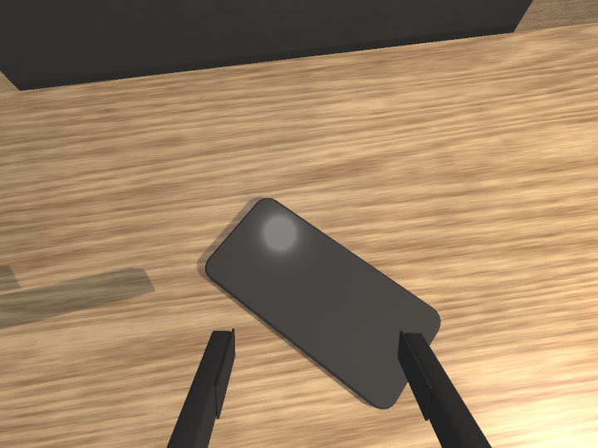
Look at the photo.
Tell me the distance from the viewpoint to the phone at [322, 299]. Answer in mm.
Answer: 264
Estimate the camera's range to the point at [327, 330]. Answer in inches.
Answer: 10.1
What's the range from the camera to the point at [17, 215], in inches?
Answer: 11.7
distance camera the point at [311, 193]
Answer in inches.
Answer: 11.9
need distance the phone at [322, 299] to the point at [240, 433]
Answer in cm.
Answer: 9.9
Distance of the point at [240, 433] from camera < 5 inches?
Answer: no
